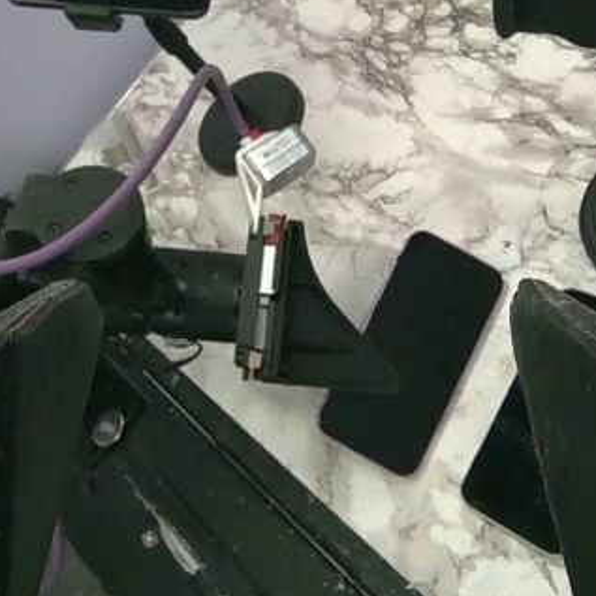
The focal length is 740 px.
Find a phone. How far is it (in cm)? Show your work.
Pixel: (439, 299)
Opposite edges: (361, 454), (464, 253)
Span in the image = sqrt((464 - 361)^2 + (454 - 253)^2) = 226 px
Actual span ≈ 15.0 cm
Depth = focal length * actual span / span in the image = 740 * 15.0 / 226 = 49.1 cm
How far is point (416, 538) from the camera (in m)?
0.43
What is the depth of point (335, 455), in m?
0.49
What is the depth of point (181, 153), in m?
0.74
